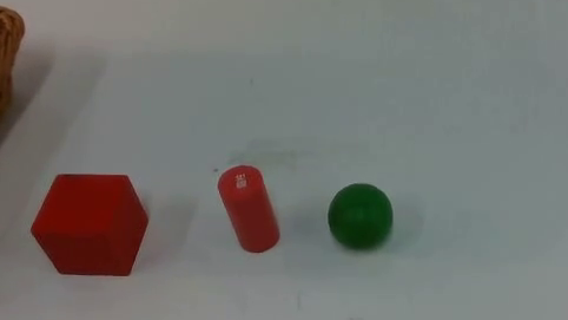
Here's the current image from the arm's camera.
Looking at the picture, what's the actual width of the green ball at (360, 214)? roughly 4.2 centimeters
